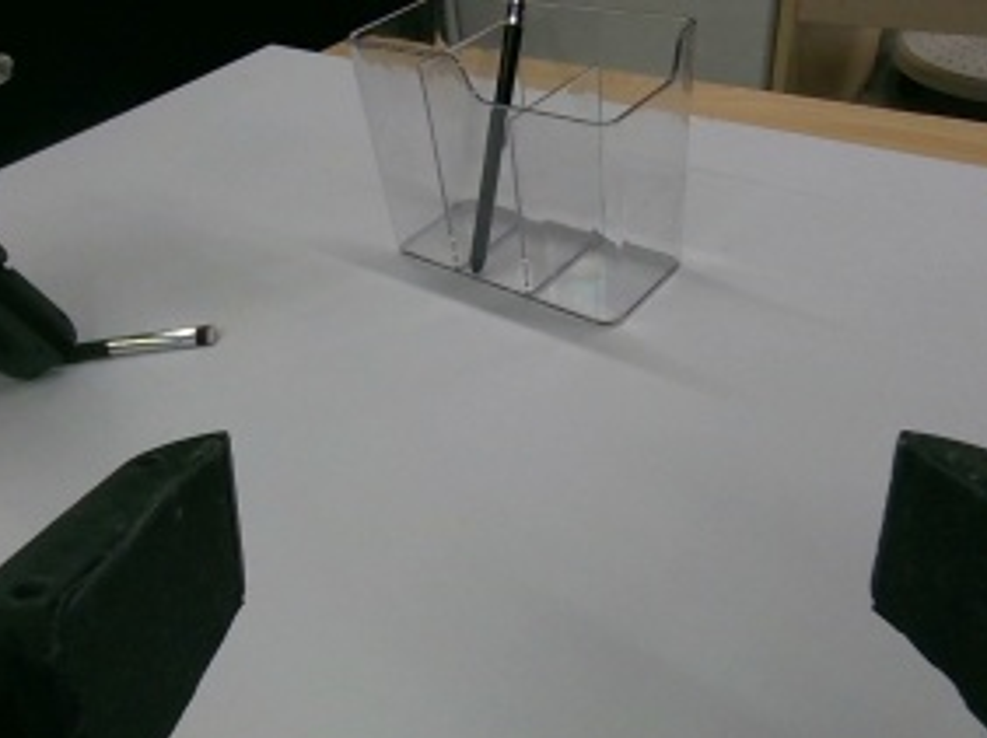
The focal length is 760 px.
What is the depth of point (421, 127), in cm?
30.7
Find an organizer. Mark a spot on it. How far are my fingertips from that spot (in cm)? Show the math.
Where the fingertips would meet: at (548, 463), depth ≈ 11.2 cm
Organizer: at (589, 194), depth ≈ 27.3 cm
Forward = object depth - fingertip depth = 27.3 - 11.2 = 16.1 cm
Right of the fingertips ≈ 2.8 cm
Down from the fingertips ≈ -8.7 cm
Total distance = √(forward² + right² + down²) = √(16.1² + 2.8² + (-8.7)²) = 18.5 cm
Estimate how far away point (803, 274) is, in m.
0.322
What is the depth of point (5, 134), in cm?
124.1
